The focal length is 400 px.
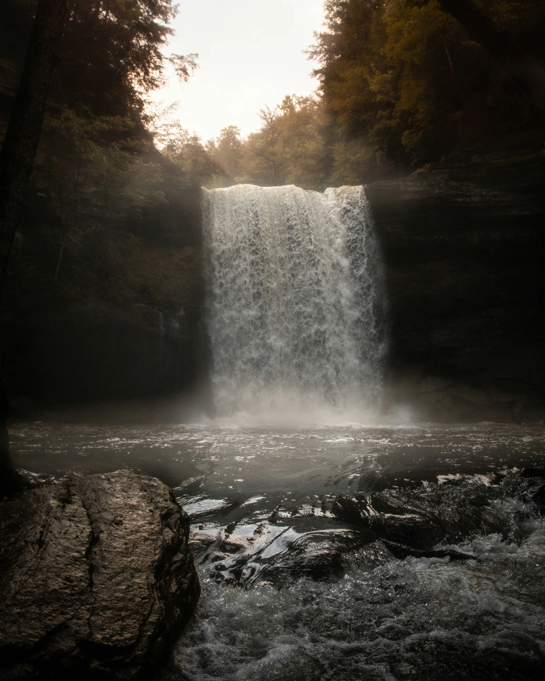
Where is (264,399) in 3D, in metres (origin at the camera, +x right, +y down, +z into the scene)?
(-0.28, 2.01, 13.50)

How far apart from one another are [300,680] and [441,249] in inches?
581

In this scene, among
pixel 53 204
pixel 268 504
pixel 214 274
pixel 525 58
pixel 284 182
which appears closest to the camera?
pixel 268 504

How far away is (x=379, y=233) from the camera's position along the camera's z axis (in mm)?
14492

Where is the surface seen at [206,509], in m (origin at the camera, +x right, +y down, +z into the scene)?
(-0.75, 1.93, 4.53)

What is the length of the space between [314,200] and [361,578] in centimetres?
1400

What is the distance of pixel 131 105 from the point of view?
1744 centimetres

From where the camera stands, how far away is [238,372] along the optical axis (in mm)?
13750

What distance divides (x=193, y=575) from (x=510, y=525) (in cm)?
348

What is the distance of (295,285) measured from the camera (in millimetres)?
14258

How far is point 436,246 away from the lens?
573 inches

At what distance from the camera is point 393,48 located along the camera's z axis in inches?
716

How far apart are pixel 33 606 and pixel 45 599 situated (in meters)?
0.07

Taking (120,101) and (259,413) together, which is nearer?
(259,413)

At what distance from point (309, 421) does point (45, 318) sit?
29.0 feet

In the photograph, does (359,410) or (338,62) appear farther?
(338,62)

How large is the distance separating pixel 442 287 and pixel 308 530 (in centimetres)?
1275

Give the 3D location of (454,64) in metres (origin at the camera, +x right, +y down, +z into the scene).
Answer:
(7.40, -11.23, 16.17)

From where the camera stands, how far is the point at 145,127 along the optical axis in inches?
732

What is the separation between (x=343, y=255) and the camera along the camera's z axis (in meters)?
14.6

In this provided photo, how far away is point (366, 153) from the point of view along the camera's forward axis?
20.4 m

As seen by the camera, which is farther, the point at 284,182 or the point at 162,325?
the point at 284,182

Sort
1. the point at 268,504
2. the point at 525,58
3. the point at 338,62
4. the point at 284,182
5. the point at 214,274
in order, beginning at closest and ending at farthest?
1. the point at 268,504
2. the point at 525,58
3. the point at 214,274
4. the point at 338,62
5. the point at 284,182
